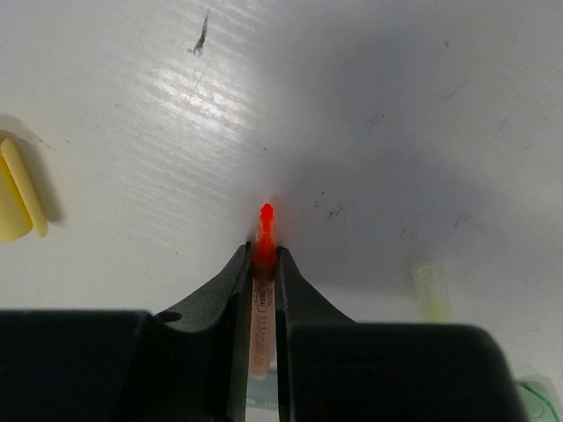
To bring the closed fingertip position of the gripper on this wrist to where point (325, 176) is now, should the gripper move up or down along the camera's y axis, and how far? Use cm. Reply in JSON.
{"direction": "up", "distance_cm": 3.2}

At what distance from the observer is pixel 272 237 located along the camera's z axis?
0.14 metres

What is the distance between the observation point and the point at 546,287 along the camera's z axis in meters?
0.15

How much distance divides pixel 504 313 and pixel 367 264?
0.240ft

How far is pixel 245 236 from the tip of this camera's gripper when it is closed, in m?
0.01

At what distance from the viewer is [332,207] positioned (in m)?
0.14

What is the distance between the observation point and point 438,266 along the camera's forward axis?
15.1cm

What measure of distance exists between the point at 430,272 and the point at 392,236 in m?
0.03

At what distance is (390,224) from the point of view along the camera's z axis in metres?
0.14

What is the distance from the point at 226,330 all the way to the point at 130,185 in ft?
0.30

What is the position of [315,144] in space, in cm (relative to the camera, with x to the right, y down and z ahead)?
(1.3, -2.5, 12.6)

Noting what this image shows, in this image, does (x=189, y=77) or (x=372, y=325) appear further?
(x=189, y=77)

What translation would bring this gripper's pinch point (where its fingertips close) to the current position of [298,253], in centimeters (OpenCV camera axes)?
(1.4, 0.0, 0.3)

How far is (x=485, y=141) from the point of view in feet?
0.40

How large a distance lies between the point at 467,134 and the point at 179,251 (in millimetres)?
127

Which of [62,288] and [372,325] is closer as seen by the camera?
[372,325]

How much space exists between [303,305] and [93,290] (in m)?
0.14

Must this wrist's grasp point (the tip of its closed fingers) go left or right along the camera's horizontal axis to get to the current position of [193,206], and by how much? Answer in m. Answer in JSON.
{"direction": "left", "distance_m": 0.030}

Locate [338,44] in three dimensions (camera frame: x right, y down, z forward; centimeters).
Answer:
(1.8, -5.4, 10.9)

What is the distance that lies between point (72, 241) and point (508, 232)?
0.19 metres

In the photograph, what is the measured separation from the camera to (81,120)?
0.421ft

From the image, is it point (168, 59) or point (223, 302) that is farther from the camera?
point (168, 59)

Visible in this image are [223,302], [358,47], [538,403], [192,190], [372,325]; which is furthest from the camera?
[538,403]

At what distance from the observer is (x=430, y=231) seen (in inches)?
5.59

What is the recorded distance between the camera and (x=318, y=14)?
105 mm

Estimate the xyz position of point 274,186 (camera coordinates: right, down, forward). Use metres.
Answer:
(-0.002, -0.010, 0.137)

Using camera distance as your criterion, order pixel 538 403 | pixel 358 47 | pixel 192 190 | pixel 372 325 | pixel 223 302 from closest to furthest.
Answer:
pixel 372 325, pixel 223 302, pixel 358 47, pixel 192 190, pixel 538 403
